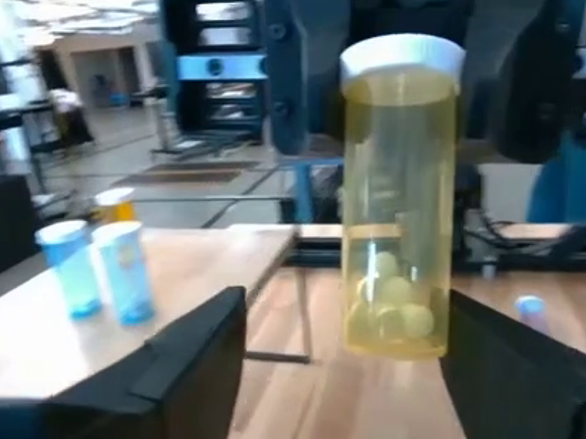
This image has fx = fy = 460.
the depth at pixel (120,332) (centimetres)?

~28.8 centimetres.

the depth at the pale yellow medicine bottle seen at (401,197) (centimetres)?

~10.2 centimetres.

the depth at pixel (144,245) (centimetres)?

~42.5 centimetres.

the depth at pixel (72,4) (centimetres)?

~485.7 centimetres.

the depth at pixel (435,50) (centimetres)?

~10.3 centimetres.

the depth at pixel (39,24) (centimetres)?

~482.4 centimetres.

